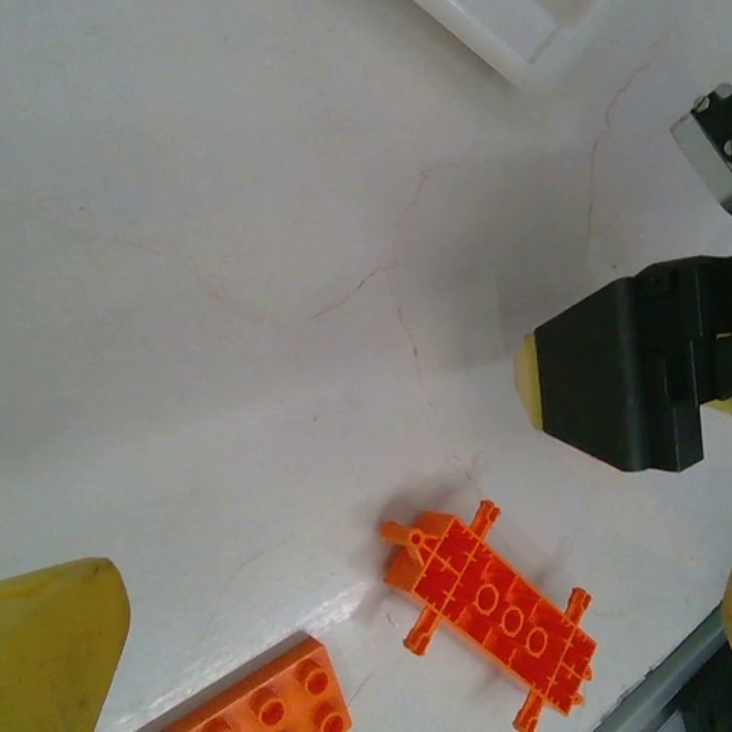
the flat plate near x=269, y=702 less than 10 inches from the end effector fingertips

Yes.

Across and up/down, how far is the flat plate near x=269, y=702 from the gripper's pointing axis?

Left by 1.8 inches; down by 3.9 inches.

